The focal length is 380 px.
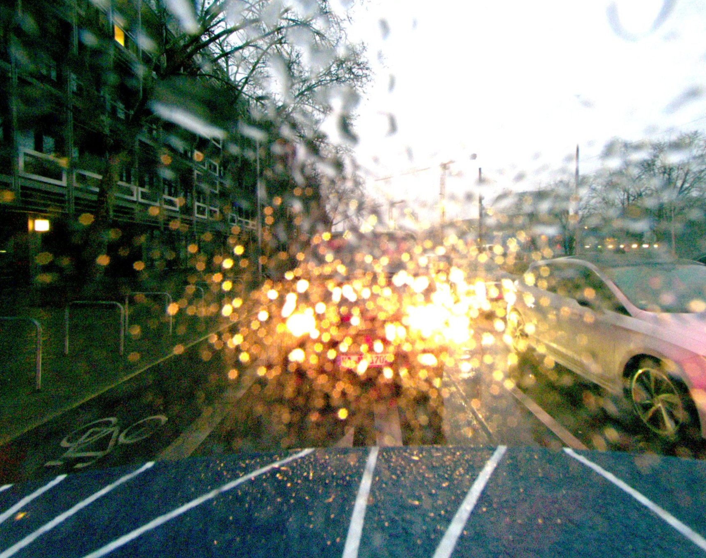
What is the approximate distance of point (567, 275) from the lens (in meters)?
4.55

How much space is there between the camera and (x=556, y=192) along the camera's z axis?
67.7 metres

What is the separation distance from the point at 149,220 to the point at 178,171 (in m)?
5.50

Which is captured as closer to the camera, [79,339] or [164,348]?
[164,348]

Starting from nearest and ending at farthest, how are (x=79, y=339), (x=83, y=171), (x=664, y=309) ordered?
(x=664, y=309) < (x=79, y=339) < (x=83, y=171)

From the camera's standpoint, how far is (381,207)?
206 ft

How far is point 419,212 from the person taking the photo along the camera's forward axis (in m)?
66.7

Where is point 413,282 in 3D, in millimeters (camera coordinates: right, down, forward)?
(914, 32, 5471)

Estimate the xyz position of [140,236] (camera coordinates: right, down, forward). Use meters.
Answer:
(-12.99, -2.67, 24.05)

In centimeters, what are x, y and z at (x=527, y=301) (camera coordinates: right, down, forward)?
(247, 31, 517)

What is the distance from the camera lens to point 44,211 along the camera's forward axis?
50.8 ft

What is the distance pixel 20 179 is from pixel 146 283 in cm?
757

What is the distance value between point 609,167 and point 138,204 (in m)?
61.2

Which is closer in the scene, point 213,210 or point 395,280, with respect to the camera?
point 395,280

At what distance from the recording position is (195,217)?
95.6 ft

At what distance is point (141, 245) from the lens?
24.1m

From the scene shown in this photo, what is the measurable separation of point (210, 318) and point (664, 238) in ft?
253

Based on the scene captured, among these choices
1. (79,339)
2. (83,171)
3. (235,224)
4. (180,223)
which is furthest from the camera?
(235,224)

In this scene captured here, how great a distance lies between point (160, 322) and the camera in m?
9.98

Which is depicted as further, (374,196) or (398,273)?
(374,196)

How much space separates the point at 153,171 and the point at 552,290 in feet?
88.4

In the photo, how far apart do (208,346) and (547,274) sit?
20.5 feet

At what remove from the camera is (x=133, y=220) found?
23052mm
